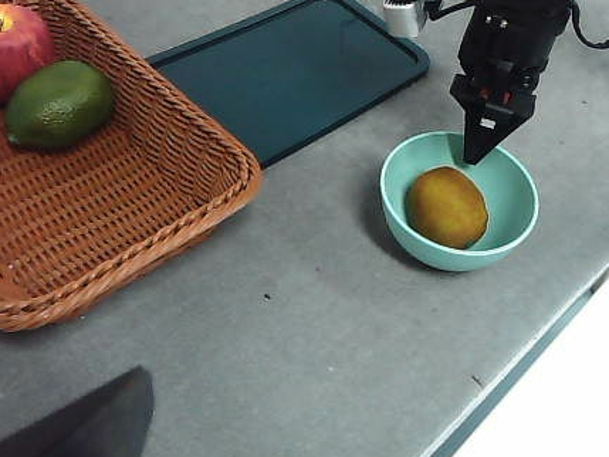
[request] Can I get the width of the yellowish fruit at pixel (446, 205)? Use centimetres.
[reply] 6.7 cm
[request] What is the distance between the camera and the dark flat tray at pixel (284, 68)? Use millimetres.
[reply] 616 mm
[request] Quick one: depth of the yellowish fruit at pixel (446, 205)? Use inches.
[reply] 19.0 in
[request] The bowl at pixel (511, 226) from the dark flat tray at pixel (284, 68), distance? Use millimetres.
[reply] 275 mm
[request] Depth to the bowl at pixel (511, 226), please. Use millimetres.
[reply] 492 mm
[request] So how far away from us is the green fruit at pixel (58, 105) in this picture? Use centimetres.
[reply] 46.4 cm
